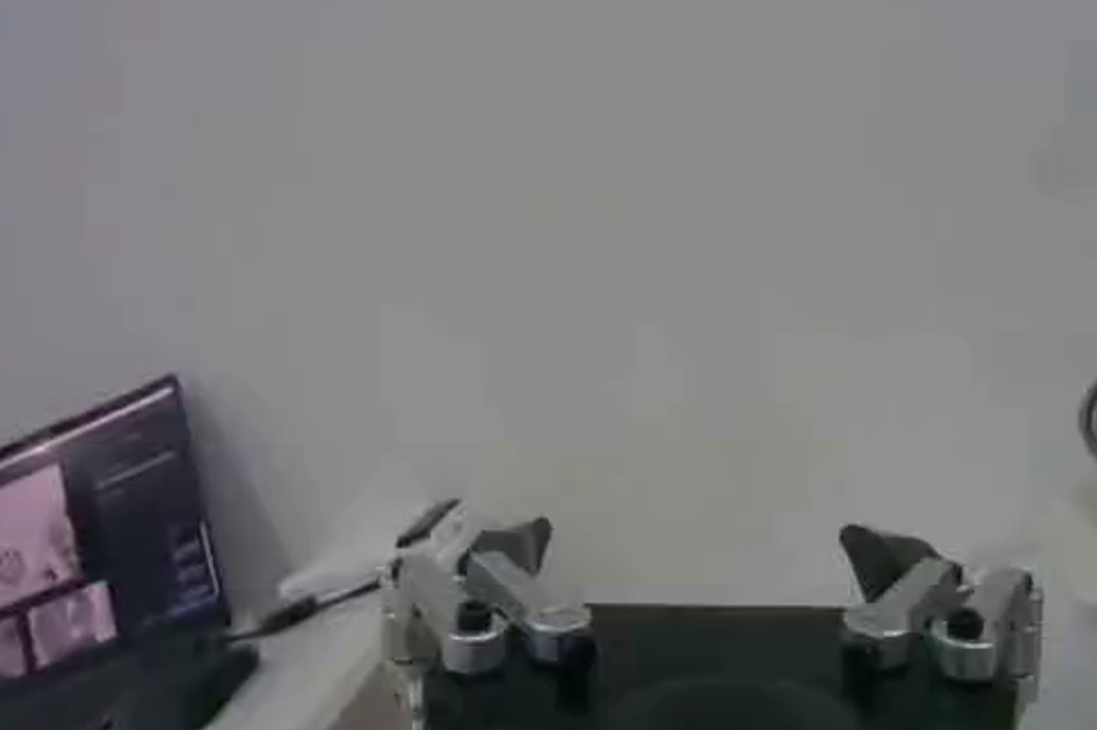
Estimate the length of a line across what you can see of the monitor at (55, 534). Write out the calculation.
Real size ≈ 24.7 cm
Edge pixels: (25, 441), (96, 661)
Apparent size = √((96 - 25)² + (661 - 441)²) = 231 px
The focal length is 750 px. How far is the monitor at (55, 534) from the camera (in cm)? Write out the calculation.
Distance = focal length · real size / apparent size = 750 · 24.7 / 231 = 80.2 cm
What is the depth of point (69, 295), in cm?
77.6
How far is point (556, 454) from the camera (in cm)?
72.1
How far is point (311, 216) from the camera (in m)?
0.722
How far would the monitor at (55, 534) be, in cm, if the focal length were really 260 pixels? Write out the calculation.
Distance = focal length · real size / apparent size = 260 · 24.7 / 231 = 27.8 cm
